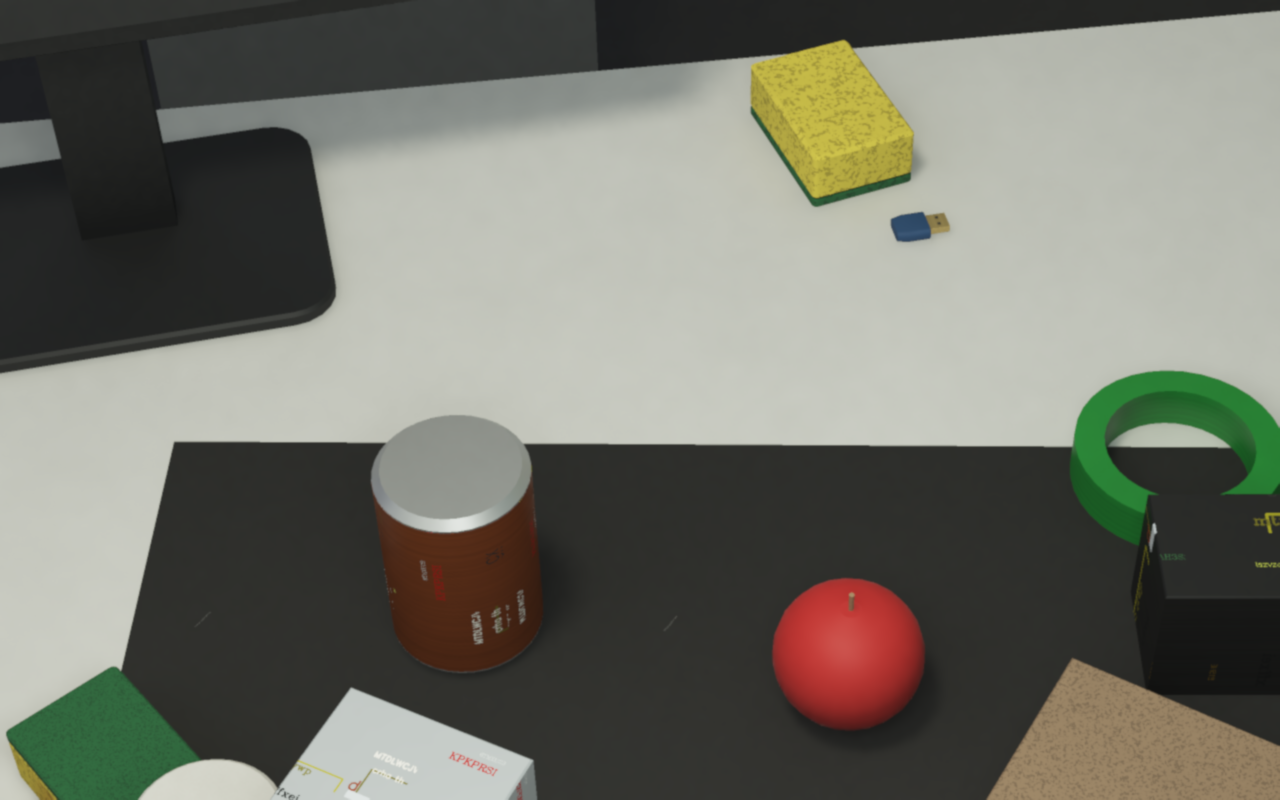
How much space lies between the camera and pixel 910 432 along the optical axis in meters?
1.28

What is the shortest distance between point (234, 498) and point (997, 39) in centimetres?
57.4

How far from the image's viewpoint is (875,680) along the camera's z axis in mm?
1105

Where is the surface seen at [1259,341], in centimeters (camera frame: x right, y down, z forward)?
(33.7, -3.2, 132.5)

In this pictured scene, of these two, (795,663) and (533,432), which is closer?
(795,663)

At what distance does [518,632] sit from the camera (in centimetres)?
116.9

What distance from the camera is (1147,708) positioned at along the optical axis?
42.80 inches

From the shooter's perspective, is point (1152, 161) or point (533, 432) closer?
point (533, 432)

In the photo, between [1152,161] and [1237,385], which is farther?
[1152,161]

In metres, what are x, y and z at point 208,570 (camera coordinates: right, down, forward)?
(-0.217, 0.086, 1.228)

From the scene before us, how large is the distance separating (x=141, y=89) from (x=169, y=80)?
3.585 feet

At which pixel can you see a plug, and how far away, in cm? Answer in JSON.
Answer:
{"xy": [918, 226], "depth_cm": 138.7}

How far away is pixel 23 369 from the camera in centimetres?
133.2

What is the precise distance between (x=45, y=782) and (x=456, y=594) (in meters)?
0.20

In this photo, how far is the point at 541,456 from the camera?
1.28 metres

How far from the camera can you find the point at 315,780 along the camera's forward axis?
0.91 m

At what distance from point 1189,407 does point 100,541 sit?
567 millimetres

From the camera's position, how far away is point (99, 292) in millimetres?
1363
